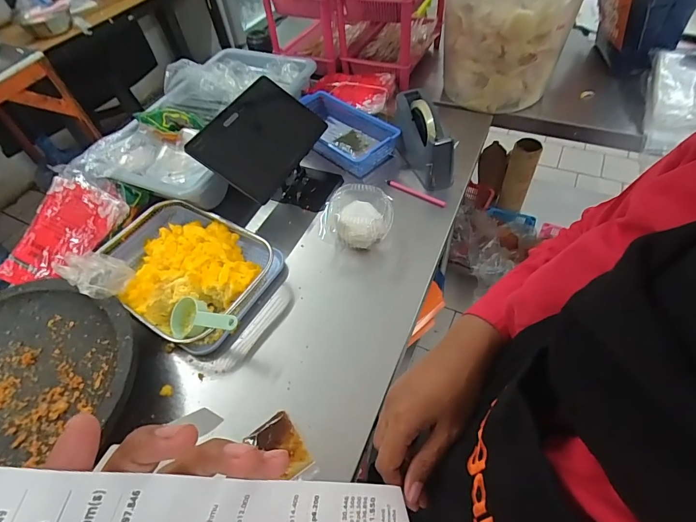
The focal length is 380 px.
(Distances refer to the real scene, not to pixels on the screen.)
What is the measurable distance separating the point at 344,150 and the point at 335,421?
21.24 inches

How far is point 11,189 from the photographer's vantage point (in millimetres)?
1823

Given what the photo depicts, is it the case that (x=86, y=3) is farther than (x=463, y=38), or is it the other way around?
(x=86, y=3)

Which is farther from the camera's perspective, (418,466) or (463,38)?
(463,38)

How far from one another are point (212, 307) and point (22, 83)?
129.8 cm

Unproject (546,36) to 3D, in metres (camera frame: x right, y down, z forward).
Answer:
(0.380, -0.430, 0.736)

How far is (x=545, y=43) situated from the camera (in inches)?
29.45

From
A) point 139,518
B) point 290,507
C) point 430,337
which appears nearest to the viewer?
point 139,518

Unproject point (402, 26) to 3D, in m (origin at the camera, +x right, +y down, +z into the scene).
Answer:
(0.122, -0.524, 0.858)

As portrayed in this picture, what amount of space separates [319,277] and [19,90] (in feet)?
4.533

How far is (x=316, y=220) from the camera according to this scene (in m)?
0.728

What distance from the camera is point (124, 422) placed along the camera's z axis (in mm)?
523

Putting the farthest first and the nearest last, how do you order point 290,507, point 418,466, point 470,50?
point 470,50 > point 418,466 > point 290,507

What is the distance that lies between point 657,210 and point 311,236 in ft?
1.788

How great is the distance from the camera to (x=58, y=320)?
0.568 meters

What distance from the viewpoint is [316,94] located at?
2.856 feet

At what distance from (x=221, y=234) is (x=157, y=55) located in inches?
82.94

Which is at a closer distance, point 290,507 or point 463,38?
point 290,507

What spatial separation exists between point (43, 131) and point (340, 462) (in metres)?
2.067

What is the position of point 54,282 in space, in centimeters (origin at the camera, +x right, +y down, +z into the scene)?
(-44.7, 3.2, 58.4)

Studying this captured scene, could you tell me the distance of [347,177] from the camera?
2.611 ft

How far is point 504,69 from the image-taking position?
79.3cm

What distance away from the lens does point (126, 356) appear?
508 millimetres
